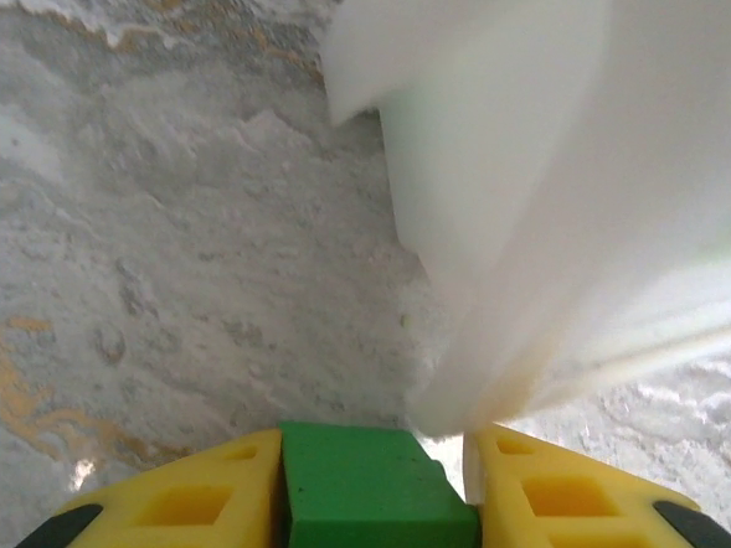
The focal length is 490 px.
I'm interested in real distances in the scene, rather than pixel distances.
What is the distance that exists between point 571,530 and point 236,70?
0.287 ft

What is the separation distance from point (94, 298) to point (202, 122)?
0.037 metres

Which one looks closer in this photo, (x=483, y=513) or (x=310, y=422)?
(x=483, y=513)

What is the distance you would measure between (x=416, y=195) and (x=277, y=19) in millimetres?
41

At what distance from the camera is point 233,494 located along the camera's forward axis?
66 mm

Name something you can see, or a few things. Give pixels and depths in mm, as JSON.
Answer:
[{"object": "green brick", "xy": [371, 502], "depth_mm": 74}]

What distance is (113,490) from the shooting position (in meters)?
0.067

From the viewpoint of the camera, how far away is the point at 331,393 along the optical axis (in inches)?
3.90

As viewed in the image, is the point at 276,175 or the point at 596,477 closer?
the point at 596,477

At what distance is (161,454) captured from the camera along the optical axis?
9.2cm

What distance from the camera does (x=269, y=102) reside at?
8.9 cm

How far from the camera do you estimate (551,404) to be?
0.113 meters

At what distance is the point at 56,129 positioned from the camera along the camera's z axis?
81mm

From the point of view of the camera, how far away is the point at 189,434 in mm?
93

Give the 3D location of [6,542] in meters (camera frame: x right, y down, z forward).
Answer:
(-0.065, 0.049, 0.087)

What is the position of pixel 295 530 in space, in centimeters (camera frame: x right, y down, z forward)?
(-1.0, 3.6, 6.9)

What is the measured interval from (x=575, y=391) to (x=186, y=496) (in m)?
0.087

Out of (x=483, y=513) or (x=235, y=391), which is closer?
(x=483, y=513)
